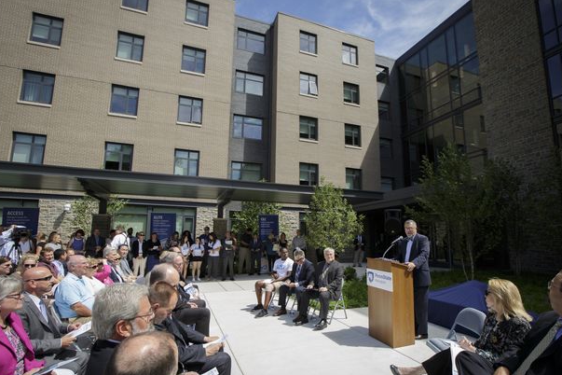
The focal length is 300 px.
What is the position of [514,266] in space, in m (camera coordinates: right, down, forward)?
(9.81, 3.31, 11.91)

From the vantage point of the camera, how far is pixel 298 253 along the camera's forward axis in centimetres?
701

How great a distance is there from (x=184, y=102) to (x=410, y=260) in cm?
1852

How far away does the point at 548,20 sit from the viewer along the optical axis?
12042 mm

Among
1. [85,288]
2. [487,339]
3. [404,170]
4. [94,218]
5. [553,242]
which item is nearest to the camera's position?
[487,339]

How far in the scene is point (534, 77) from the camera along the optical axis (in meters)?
12.1

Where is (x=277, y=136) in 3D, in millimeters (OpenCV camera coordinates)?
(-200, -3470, 20845)

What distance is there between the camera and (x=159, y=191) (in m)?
15.2

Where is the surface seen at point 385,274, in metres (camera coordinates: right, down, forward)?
(1.75, 1.46, 4.85)

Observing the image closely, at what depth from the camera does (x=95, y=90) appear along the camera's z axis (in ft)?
60.2

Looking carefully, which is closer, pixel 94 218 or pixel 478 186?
pixel 478 186

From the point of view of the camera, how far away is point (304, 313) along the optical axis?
6.11 metres

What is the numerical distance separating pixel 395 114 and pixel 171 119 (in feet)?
56.1

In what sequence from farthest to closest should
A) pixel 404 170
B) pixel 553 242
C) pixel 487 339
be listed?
1. pixel 404 170
2. pixel 553 242
3. pixel 487 339

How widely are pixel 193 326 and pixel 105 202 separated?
39.2 ft

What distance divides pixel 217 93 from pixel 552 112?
17990mm

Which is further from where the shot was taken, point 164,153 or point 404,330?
point 164,153

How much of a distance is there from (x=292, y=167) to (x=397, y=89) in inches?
461

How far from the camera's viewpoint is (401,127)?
2394 cm

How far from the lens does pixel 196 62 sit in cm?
2096

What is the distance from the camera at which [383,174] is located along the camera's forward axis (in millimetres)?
23545

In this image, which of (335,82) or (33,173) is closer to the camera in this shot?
(33,173)

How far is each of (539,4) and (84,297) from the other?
1852 cm
